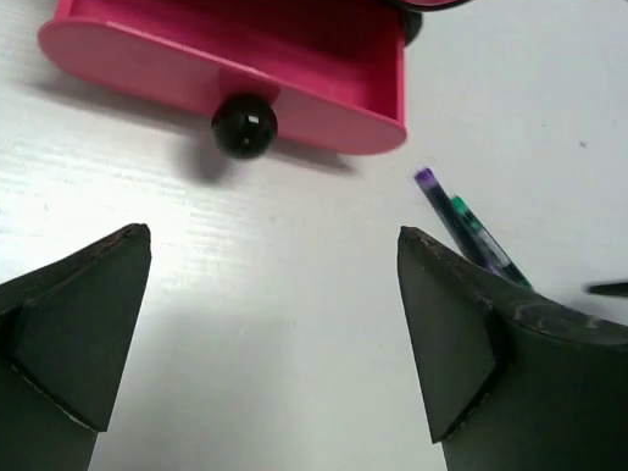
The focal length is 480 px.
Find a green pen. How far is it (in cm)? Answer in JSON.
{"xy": [501, 262], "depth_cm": 32.5}
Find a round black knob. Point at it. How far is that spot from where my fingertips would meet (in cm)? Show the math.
Where the fingertips would meet: at (271, 236), depth ≈ 14.9 cm
Round black knob: at (244, 123), depth ≈ 21.2 cm
Forward = object depth − fingertip depth = 21.2 − 14.9 = 6.3 cm
Right of the fingertips ≈ -1.4 cm
Down from the fingertips ≈ -4.3 cm
Total distance = √(forward² + right² + down²) = √(6.3² + (-1.4)² + (-4.3)²) = 7.8 cm
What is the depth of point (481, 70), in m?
0.381
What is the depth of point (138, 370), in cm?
20.6
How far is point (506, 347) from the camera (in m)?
0.074
